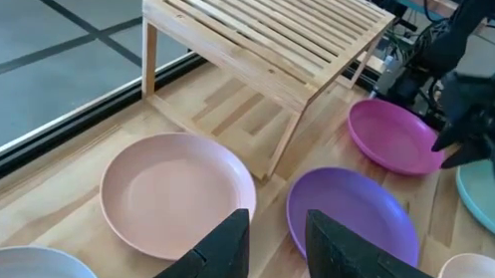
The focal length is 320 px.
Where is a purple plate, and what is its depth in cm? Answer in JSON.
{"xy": [335, 190], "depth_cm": 51.0}
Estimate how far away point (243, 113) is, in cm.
58.4
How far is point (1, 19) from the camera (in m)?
1.908
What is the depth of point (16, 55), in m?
1.737
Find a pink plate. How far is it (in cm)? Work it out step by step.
Position in the image: (177, 183)
Endpoints: (110, 226), (234, 156)
Size in the image = √((234 - 110)² + (226 - 156)²) = 142 px
Actual size ≈ 19.0 cm
Depth = focal length × actual size / size in the image = 320 × 19.0 / 142 = 42.8 cm
